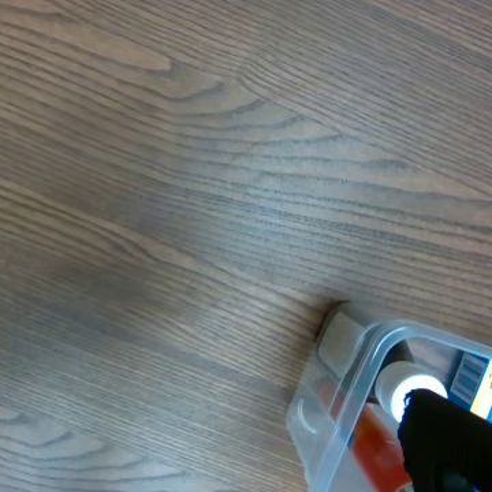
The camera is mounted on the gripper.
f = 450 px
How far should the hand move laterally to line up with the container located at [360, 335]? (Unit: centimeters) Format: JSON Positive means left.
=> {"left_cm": -10.3}
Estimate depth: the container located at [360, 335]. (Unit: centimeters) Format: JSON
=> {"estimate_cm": 26.4}
